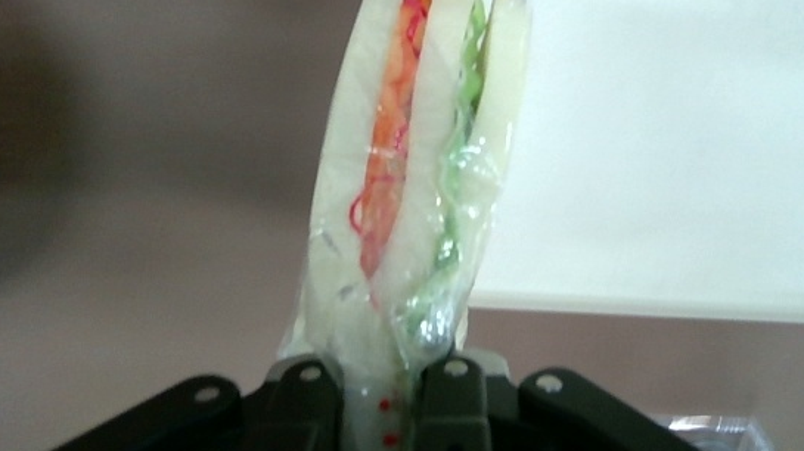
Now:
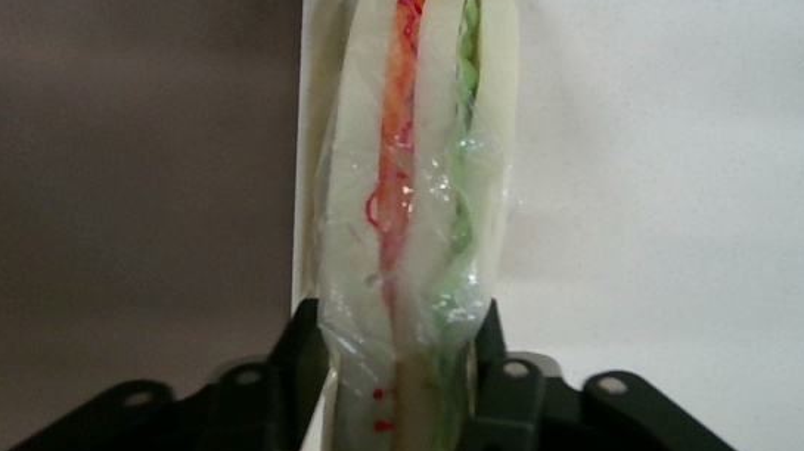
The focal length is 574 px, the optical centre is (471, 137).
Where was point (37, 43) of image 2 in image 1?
[270, 14]
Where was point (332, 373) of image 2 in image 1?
moved
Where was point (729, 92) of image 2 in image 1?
[668, 34]
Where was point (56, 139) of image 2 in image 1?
[275, 72]
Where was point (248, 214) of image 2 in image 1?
hidden
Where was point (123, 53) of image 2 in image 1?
[320, 19]
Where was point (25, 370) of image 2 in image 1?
[241, 222]
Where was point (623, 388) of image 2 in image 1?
on the gripper
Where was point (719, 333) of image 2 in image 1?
[666, 181]
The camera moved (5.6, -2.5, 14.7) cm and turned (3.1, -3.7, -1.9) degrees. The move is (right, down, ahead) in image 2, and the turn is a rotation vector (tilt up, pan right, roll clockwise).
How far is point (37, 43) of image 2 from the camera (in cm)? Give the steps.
Match in image 1: (270, 14)
Lens distortion: small
Without the rotation = (270, 14) rotated by (-3.1, 3.7, 1.9) degrees = (316, 42)
Disparity in x = 316 - 37 = 279 px
Pixels from centre = 316 - 471 = -155 px
Depth = (focal length * move right - pixels from centre * move ahead) / disparity = (574 * 5.6 - (-155) * 14.7) / 279 = (3214.4 - (-2278.5)) / 279 = 5492.9 / 279 = 19.7 cm
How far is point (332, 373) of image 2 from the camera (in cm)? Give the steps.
Match in image 1: it moved, so can't triangulate
Depth by eye ≈ 13.3 cm
